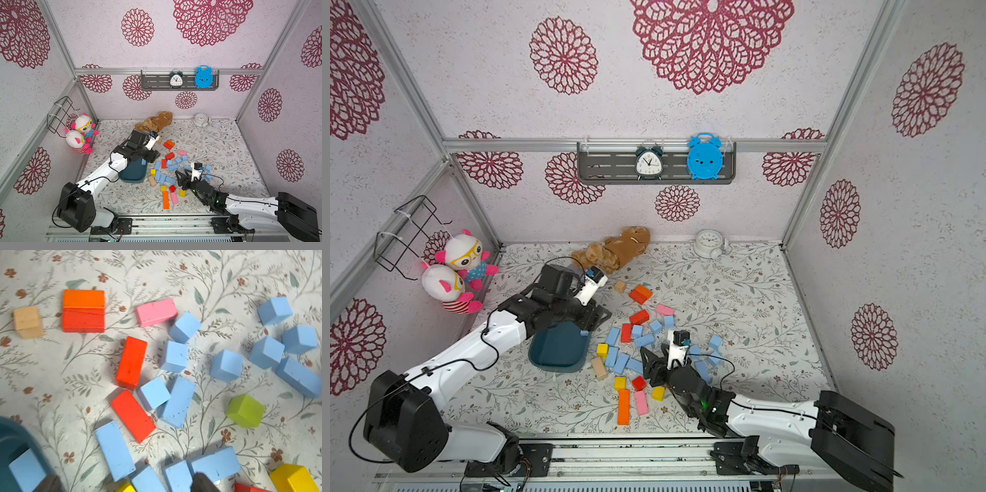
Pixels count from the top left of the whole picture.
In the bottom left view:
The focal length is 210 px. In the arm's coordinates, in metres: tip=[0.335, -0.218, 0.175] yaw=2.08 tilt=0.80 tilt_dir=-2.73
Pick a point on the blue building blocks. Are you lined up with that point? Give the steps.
Blue building blocks: at (179, 401)
Going straight down, the gripper lands at: (118, 458)
Gap right in the picture ≈ 0.080 m
Gap up in the picture ≈ 0.064 m
Picture right, in the arm's axes = (cos(yaw), sin(yaw)) = (cos(2.08), sin(2.08)) = (-0.487, 0.873)
Picture up, in the arm's axes = (-sin(yaw), cos(yaw)) = (-0.873, -0.487)
Move = gap right × picture right + gap up × picture up = 0.080 × (-0.487, 0.873) + 0.064 × (-0.873, -0.487) = (-0.095, 0.039) m
Goal = tip + move = (0.335, -0.218) + (-0.095, 0.039) = (0.240, -0.179) m
Length of the move = √((-0.095)² + 0.039²) = 0.103 m
Lined up (within 0.02 m)? 0.103 ≥ 0.02, so no
